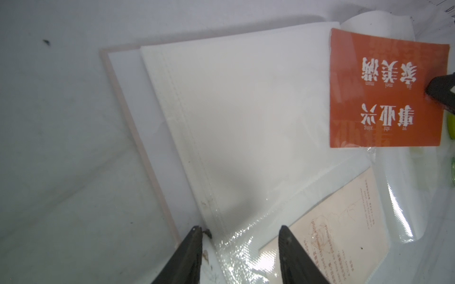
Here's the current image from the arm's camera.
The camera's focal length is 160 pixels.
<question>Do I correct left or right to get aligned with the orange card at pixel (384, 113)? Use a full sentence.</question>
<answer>With respect to the fingers, the orange card is located on the right.</answer>
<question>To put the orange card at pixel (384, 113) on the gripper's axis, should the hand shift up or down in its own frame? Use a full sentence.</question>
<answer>For pointing at the orange card at pixel (384, 113), the required vertical shift in the end effector's frame is up.</answer>
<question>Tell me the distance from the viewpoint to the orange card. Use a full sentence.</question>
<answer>The z-distance from the camera to the orange card is 6.1 inches.</answer>
